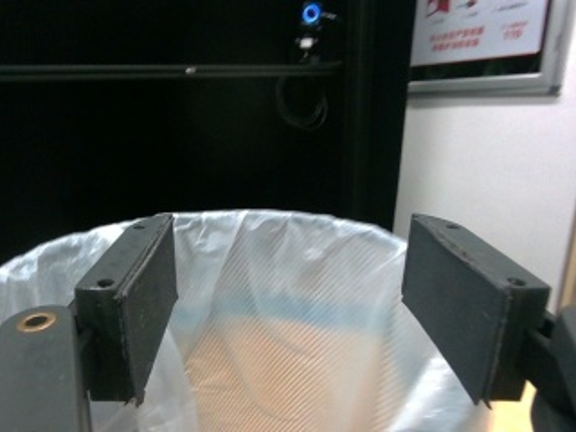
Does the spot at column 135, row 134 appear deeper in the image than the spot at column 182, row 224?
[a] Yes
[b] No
a
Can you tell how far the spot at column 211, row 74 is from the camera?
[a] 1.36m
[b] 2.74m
a
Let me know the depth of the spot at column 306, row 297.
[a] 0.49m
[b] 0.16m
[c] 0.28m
c
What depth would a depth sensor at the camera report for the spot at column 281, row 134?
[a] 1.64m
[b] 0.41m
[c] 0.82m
a
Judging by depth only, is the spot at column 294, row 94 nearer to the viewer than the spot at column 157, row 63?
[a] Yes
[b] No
b
